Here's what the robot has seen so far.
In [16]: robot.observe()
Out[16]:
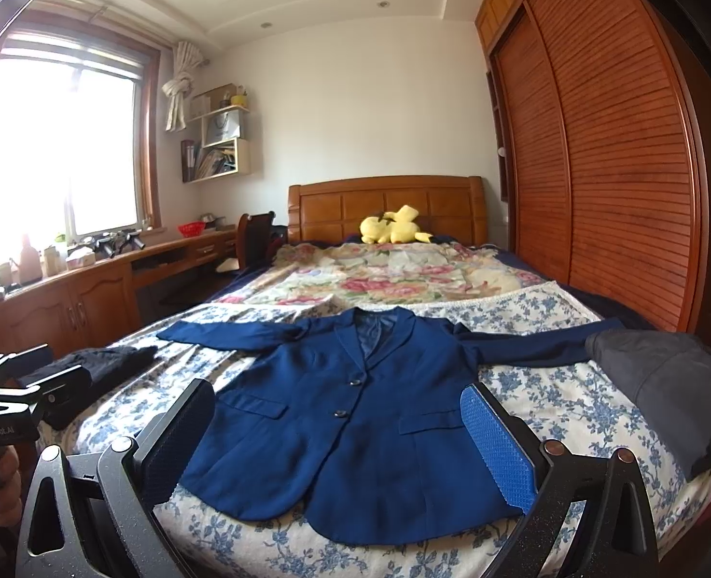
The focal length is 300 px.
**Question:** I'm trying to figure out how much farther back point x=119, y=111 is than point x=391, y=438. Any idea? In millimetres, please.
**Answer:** ~952 millimetres

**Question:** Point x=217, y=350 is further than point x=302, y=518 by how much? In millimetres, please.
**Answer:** ~437 millimetres

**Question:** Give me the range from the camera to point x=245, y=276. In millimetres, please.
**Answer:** ~1430 millimetres

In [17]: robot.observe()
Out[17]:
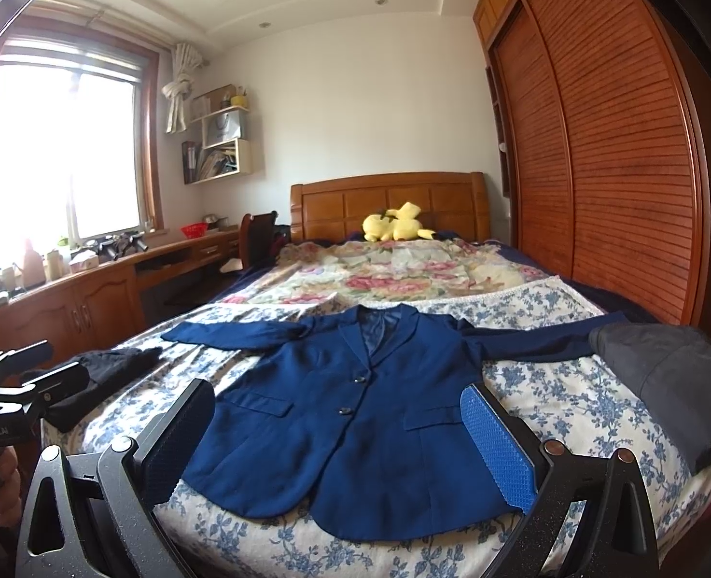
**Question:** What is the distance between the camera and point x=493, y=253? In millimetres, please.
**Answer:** ~1475 millimetres

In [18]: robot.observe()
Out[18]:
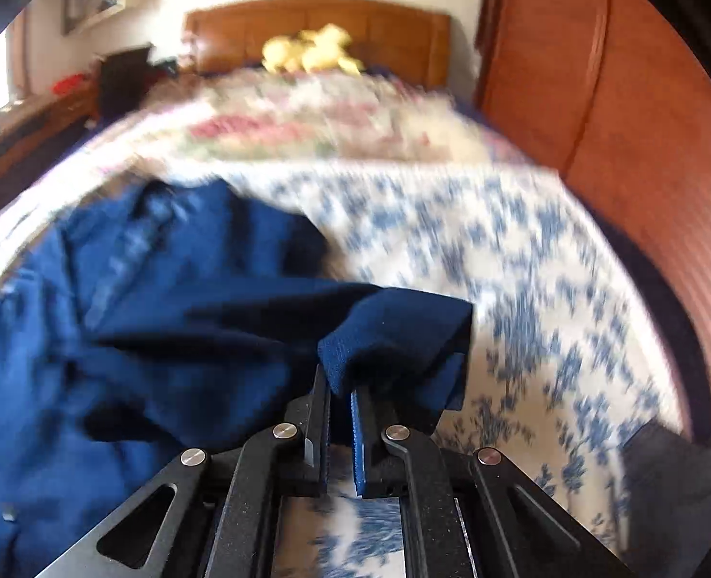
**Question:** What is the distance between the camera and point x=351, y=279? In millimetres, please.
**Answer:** ~283 millimetres

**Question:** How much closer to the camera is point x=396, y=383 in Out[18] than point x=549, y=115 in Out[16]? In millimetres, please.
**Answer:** 821 millimetres

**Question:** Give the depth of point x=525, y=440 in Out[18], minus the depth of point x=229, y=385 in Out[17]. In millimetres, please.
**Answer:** -356 millimetres

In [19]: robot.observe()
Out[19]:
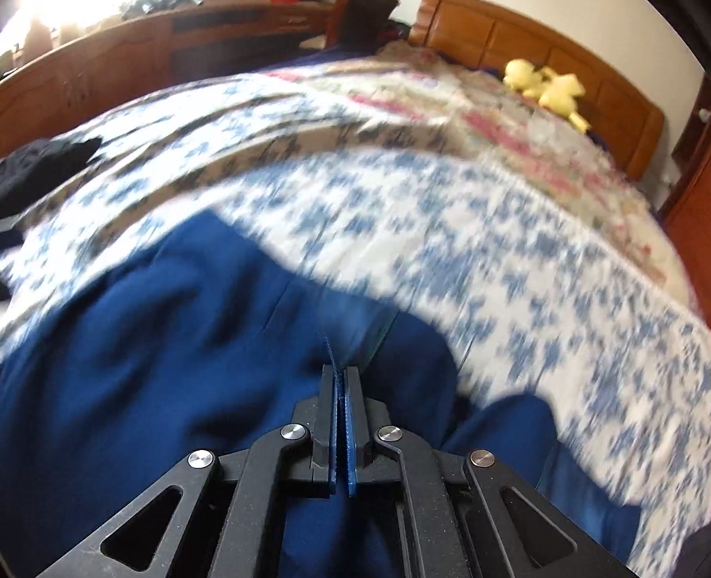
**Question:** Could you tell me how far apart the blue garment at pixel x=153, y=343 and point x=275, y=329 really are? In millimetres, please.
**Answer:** ~77 millimetres

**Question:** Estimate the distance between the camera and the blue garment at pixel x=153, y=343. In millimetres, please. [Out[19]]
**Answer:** ~145 millimetres

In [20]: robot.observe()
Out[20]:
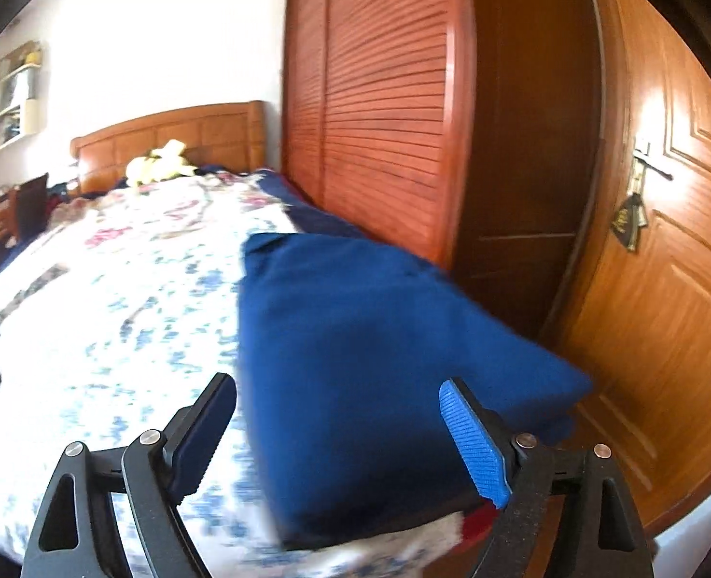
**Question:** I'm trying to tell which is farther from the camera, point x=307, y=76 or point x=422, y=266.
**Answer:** Point x=307, y=76

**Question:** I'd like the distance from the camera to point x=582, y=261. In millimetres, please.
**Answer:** ~673 millimetres

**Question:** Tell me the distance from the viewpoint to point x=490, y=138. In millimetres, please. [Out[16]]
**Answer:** ~1859 millimetres

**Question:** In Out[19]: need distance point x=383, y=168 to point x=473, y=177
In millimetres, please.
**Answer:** ~147 millimetres

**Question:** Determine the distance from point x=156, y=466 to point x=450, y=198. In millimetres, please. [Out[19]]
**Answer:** ~386 millimetres

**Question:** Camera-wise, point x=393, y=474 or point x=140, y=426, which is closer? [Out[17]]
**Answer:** Point x=393, y=474

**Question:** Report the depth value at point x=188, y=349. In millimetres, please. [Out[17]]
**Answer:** ~698 millimetres

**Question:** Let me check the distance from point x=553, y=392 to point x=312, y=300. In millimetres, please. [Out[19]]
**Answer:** ~217 millimetres

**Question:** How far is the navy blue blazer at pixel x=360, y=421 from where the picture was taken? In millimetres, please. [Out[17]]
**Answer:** ~404 millimetres

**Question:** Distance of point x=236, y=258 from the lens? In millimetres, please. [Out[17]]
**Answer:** ~2092 millimetres

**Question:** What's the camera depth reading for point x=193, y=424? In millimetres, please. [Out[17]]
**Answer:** ~83 millimetres

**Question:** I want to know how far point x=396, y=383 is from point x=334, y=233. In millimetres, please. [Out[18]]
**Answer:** ~234 millimetres

